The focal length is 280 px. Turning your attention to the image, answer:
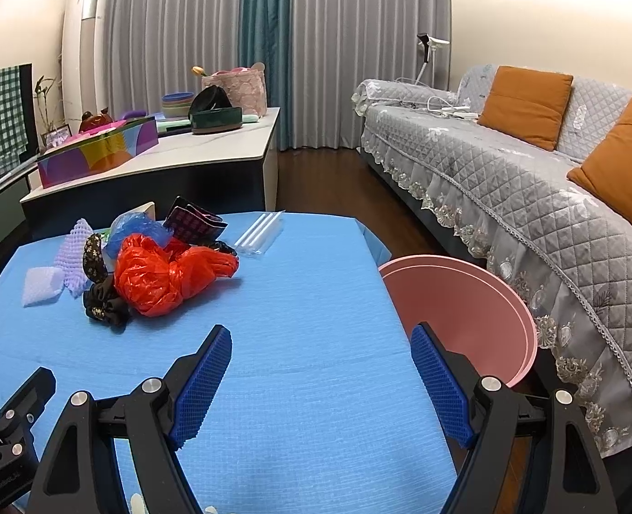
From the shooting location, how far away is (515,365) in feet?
0.90

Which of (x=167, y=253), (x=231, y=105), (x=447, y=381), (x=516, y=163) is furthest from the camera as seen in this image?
(x=231, y=105)

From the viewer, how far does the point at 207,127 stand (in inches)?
24.44

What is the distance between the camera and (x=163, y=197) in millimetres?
405

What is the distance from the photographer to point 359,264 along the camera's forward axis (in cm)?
33.9

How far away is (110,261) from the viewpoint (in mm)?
251

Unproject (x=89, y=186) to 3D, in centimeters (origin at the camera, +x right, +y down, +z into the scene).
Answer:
(-40.5, -12.7, 37.0)

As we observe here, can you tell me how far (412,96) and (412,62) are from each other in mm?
677

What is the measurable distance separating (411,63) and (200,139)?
2070 millimetres

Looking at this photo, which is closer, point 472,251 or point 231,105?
point 472,251

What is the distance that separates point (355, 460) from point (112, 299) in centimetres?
26.8

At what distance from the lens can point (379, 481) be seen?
0.14m

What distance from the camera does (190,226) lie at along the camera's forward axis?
31.7 centimetres

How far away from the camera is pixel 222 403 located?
0.617 feet

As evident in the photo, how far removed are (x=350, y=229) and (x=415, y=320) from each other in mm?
200

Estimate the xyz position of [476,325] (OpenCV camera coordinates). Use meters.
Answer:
(0.262, 0.111, 0.395)

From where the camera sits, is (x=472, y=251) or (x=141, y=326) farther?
(x=472, y=251)
